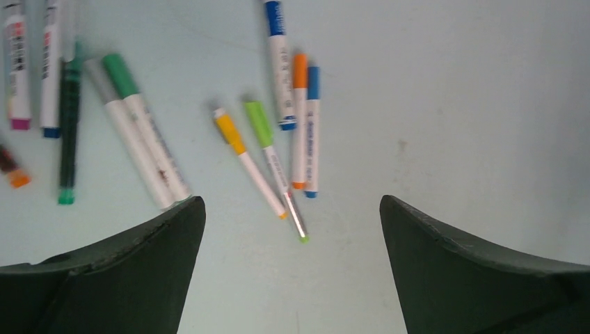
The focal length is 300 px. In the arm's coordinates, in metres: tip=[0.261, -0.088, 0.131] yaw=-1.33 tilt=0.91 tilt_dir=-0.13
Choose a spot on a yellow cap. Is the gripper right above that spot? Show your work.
Yellow cap: pixel (224, 121)
Where the gripper would land: (234, 181)
Gap right in the image ≈ -0.010 m
Gap up in the image ≈ 0.051 m
Image right, in the arm's axes = (cos(yaw), sin(yaw)) = (cos(-1.33), sin(-1.33)) = (0.238, -0.971)
Image up, in the arm's axes = (-sin(yaw), cos(yaw)) = (0.971, 0.238)
Move = gap right · image right + gap up · image up = -0.010 · (0.238, -0.971) + 0.051 · (0.971, 0.238) = (0.047, 0.022) m
Target = tip + move = (0.261, -0.088) + (0.047, 0.022) = (0.308, -0.066) m
Distance to move = √(0.047² + 0.022²) = 0.052 m
Lined up (within 0.02 m)? 0.052 ≥ 0.02, so no
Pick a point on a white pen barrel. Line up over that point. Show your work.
White pen barrel: pixel (246, 160)
Where the gripper would land: (234, 181)
Gap right in the image ≈ 0.010 m
Gap up in the image ≈ 0.018 m
Image right, in the arm's axes = (cos(yaw), sin(yaw)) = (cos(-1.33), sin(-1.33)) = (0.238, -0.971)
Image up, in the arm's axes = (-sin(yaw), cos(yaw)) = (0.971, 0.238)
Move = gap right · image right + gap up · image up = 0.010 · (0.238, -0.971) + 0.018 · (0.971, 0.238) = (0.020, -0.005) m
Target = tip + move = (0.261, -0.088) + (0.020, -0.005) = (0.281, -0.093) m
Distance to move = √(0.020² + (-0.005)²) = 0.021 m
Lined up to begin with (within 0.02 m)? 0.021 ≥ 0.02, so no
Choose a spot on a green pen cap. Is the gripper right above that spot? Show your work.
Green pen cap: pixel (115, 66)
Where the gripper would land: (234, 181)
Gap right in the image ≈ -0.086 m
Gap up in the image ≈ 0.087 m
Image right, in the arm's axes = (cos(yaw), sin(yaw)) = (cos(-1.33), sin(-1.33)) = (0.238, -0.971)
Image up, in the arm's axes = (-sin(yaw), cos(yaw)) = (0.971, 0.238)
Move = gap right · image right + gap up · image up = -0.086 · (0.238, -0.971) + 0.087 · (0.971, 0.238) = (0.064, 0.104) m
Target = tip + move = (0.261, -0.088) + (0.064, 0.104) = (0.325, 0.016) m
Distance to move = √(0.064² + 0.104²) = 0.122 m
Lined up (within 0.02 m)? 0.122 ≥ 0.02, so no
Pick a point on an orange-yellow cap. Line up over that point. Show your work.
Orange-yellow cap: pixel (300, 60)
Where the gripper would land: (234, 181)
Gap right in the image ≈ 0.057 m
Gap up in the image ≈ 0.107 m
Image right, in the arm's axes = (cos(yaw), sin(yaw)) = (cos(-1.33), sin(-1.33)) = (0.238, -0.971)
Image up, in the arm's axes = (-sin(yaw), cos(yaw)) = (0.971, 0.238)
Move = gap right · image right + gap up · image up = 0.057 · (0.238, -0.971) + 0.107 · (0.971, 0.238) = (0.117, -0.030) m
Target = tip + move = (0.261, -0.088) + (0.117, -0.030) = (0.378, -0.118) m
Distance to move = √(0.117² + (-0.030)²) = 0.121 m
Lined up to begin with (within 0.02 m)? 0.121 ≥ 0.02, so no
